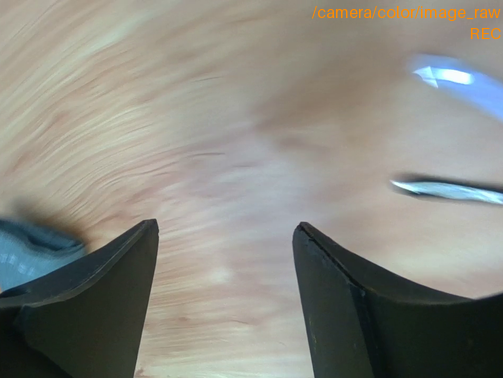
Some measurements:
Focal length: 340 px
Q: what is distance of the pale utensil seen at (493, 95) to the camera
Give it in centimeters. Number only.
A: 15.6
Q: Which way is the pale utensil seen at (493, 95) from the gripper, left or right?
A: right
